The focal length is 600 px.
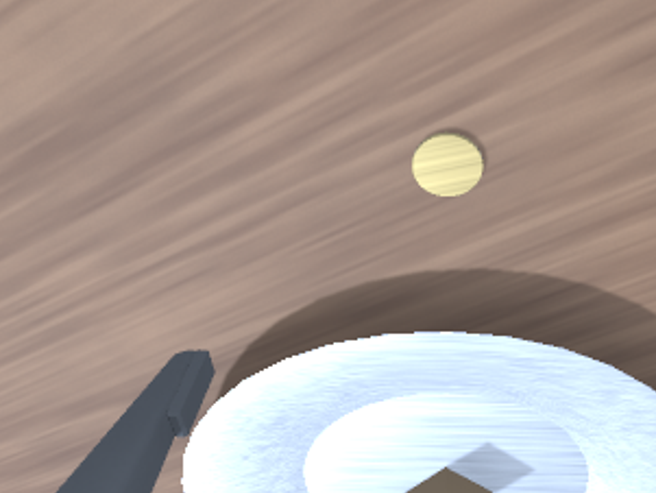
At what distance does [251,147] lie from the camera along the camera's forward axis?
18.1cm

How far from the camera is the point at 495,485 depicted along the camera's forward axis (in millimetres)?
261

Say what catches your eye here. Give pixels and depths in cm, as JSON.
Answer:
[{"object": "plate", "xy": [471, 413], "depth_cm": 23.4}, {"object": "coin", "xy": [447, 164], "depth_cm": 16.9}]

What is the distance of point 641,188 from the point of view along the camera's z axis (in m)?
0.164

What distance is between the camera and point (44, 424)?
0.937 ft

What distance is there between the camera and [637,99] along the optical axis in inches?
5.81
